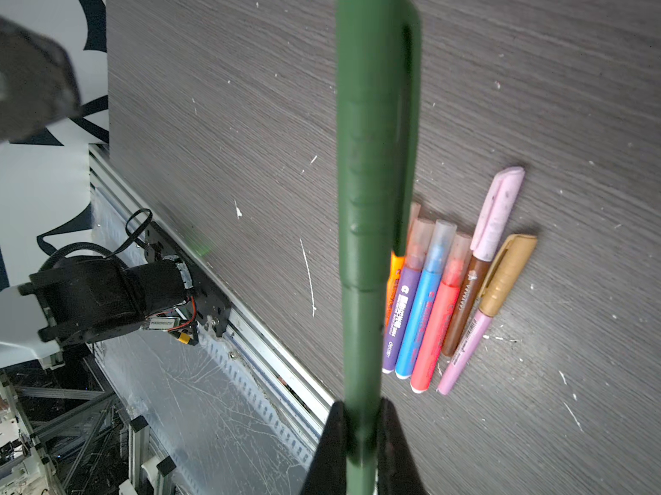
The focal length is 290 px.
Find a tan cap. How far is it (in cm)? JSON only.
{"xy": [509, 263], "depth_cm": 18.5}
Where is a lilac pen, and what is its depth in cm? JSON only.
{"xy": [424, 227], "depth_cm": 20.9}
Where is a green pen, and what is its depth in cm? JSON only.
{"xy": [378, 20], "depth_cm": 5.0}
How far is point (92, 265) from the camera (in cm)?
31.7
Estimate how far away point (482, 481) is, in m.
0.243
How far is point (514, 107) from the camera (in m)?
0.176
